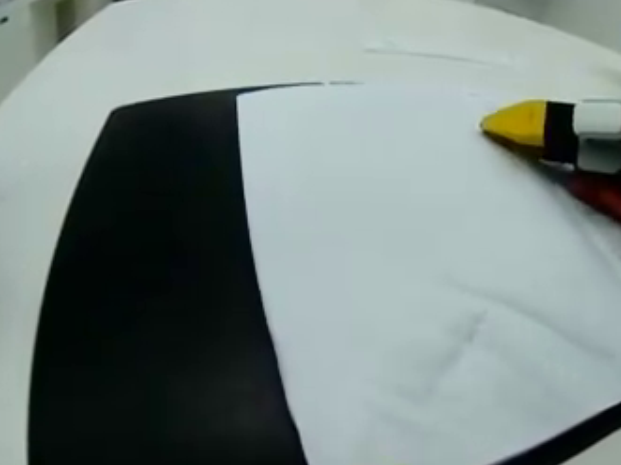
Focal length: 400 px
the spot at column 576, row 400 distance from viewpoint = 4.8 inches
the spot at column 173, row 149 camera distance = 9.8 inches
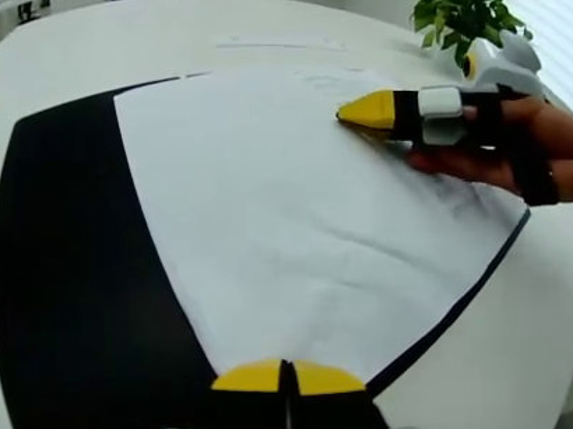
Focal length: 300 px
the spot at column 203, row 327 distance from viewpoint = 4.8 inches
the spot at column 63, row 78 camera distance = 9.7 inches
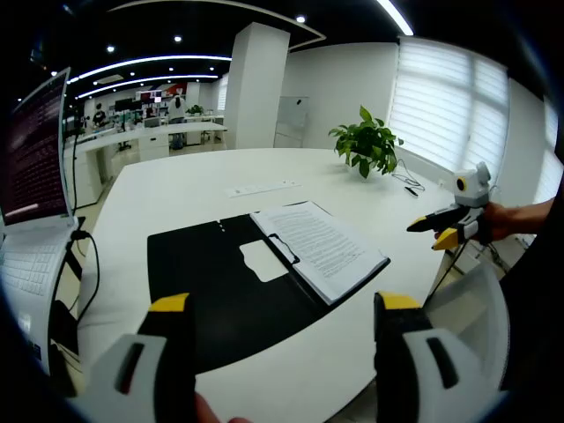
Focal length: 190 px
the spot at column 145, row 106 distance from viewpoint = 121.2 inches
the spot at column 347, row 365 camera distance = 7.3 inches
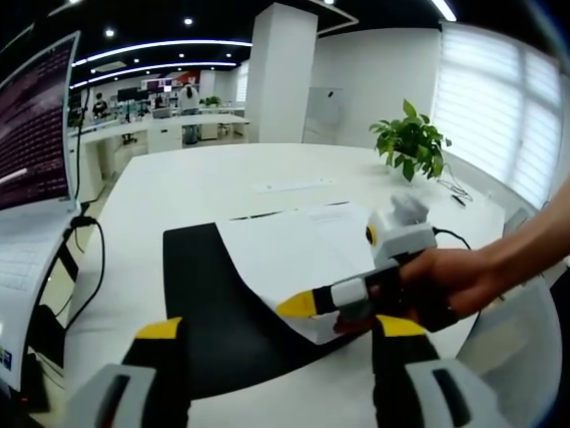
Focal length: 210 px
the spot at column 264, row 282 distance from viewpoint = 11.9 inches
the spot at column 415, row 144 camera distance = 30.9 inches
